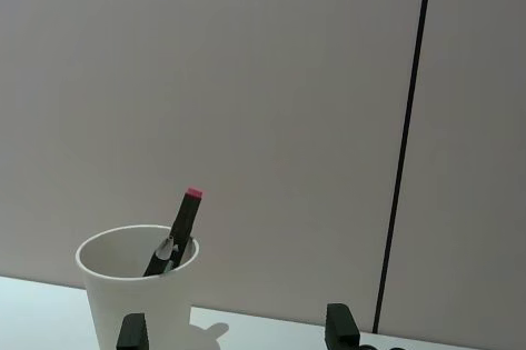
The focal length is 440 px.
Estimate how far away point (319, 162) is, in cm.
36.9
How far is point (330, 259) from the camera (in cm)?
39.5
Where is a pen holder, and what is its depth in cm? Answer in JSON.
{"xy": [111, 259], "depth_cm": 34.8}
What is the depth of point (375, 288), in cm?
39.4
